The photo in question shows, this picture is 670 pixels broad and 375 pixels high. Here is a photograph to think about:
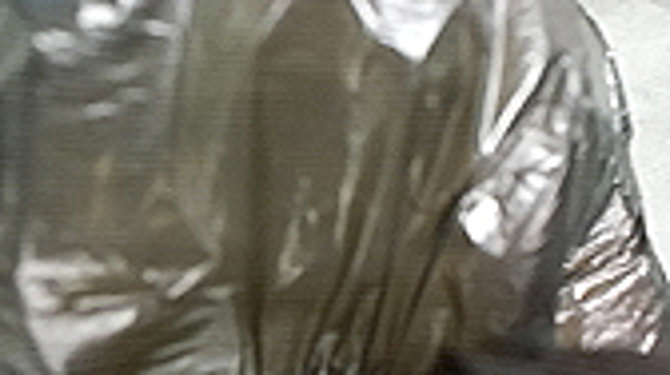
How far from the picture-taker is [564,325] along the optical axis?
0.142m

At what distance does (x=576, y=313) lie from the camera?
14.4 centimetres

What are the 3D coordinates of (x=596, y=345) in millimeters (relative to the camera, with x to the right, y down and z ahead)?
(103, 62, 143)

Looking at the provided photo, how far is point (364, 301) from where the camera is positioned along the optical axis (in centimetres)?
13.5

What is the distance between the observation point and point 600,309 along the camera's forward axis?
14.6 cm

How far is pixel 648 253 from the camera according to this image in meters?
0.156

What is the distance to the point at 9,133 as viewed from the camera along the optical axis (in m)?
0.097

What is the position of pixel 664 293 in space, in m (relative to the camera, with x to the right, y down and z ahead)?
(0.150, 0.048, 0.164)

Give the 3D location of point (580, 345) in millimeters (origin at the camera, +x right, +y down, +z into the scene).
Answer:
(96, 62, 142)

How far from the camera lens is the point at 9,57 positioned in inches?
3.60

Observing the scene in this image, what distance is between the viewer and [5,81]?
3.84 inches

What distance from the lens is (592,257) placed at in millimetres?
145
